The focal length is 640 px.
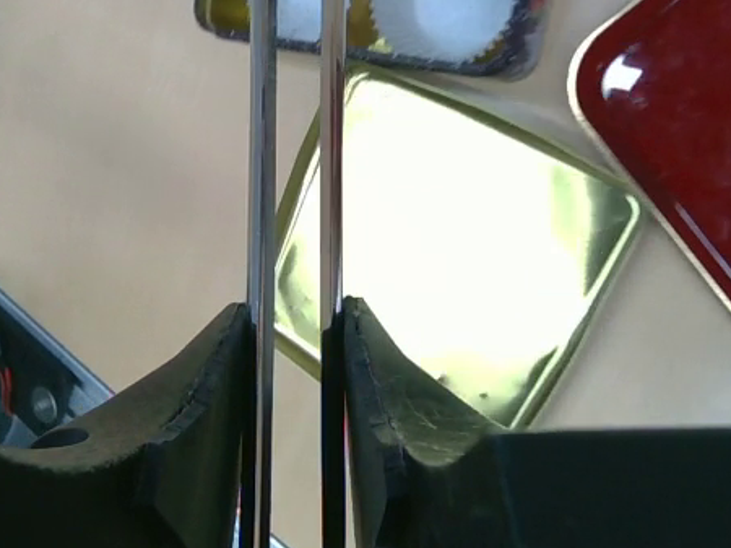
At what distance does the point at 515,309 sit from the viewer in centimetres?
32.9

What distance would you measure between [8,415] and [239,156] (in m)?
0.334

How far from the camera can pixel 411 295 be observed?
1.163 feet

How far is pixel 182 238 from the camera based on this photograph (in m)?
0.423

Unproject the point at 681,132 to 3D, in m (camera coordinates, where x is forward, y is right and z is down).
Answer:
(0.280, 0.135, -0.061)

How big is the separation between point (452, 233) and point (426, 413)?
10.20 inches

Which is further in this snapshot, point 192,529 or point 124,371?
point 124,371

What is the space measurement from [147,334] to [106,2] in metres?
0.234

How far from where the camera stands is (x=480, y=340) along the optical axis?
340mm

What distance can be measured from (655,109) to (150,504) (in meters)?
0.282

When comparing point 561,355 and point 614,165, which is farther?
point 561,355

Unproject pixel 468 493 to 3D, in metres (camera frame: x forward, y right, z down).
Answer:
(0.038, 0.006, 0.013)

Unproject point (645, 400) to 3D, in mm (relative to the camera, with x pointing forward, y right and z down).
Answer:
(310, 129, 58)

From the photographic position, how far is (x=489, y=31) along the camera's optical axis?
0.282 meters

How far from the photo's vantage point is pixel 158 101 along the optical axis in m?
0.414

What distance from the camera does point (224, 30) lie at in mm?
323

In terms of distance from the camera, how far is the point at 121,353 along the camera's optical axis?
18.45 inches

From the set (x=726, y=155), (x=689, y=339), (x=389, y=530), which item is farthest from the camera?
(x=689, y=339)

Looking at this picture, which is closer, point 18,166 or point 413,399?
point 413,399

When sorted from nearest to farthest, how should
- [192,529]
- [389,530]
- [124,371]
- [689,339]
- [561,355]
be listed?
[389,530]
[192,529]
[689,339]
[561,355]
[124,371]

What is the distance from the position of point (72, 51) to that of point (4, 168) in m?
0.125

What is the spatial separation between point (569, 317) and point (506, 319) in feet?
0.102

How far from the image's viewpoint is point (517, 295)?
0.328m
